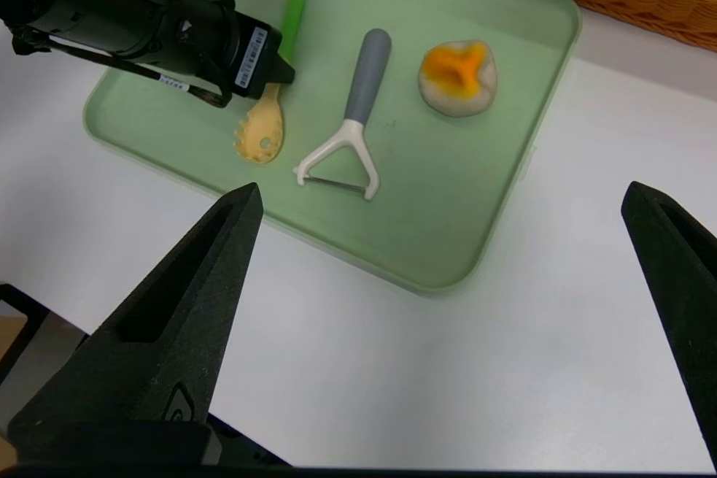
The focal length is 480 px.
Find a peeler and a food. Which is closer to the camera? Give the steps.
Peeler: pixel (378, 44), depth ≈ 38.5 cm
Food: pixel (459, 64), depth ≈ 34.1 cm
Comparison: 34.1 < 38.5
Closer to the camera: food
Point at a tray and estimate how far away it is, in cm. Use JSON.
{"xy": [413, 236], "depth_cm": 35.5}
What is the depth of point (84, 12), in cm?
23.5
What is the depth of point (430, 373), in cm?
32.6
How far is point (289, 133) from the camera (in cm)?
39.8
